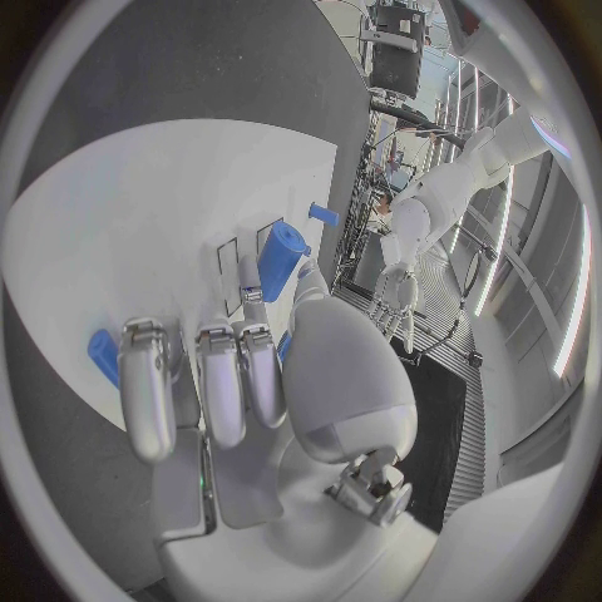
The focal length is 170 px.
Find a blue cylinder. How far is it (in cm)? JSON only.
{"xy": [285, 245], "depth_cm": 13.0}
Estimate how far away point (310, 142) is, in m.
0.169
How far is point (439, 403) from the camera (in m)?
0.957
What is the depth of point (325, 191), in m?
0.266
